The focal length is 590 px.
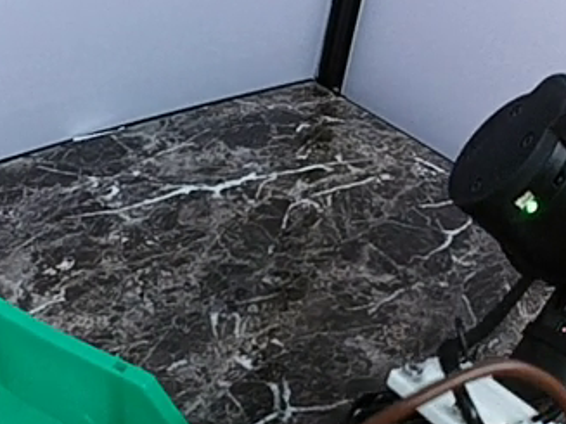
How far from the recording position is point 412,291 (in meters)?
0.487

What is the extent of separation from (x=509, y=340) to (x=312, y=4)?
0.533 meters

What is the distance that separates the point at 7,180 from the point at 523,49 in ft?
1.923

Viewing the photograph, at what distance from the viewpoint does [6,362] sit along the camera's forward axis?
12.57 inches

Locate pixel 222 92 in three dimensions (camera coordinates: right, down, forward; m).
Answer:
(-0.078, -0.155, 0.760)

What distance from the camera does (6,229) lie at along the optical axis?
0.467 m

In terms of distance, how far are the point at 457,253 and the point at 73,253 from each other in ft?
1.123

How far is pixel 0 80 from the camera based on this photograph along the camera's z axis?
532 mm

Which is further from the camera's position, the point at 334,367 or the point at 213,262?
the point at 213,262

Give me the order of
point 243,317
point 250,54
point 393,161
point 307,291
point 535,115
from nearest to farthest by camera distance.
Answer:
point 535,115 < point 243,317 < point 307,291 < point 393,161 < point 250,54

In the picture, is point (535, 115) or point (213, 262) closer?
point (535, 115)

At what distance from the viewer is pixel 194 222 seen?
517 millimetres

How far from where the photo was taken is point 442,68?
74.8 centimetres

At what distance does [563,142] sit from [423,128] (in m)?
0.618

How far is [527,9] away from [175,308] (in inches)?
20.43

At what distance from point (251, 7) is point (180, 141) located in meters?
0.215

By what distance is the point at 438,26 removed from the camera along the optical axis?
0.733 metres

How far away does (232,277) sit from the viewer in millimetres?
468

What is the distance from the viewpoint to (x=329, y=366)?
0.410 m

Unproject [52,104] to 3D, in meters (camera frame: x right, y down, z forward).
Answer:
(-0.244, -0.114, 0.591)

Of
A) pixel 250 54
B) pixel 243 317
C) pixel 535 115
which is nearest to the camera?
pixel 535 115

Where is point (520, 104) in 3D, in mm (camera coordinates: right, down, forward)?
(98, -44, 230)

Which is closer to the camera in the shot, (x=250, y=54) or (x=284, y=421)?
(x=284, y=421)
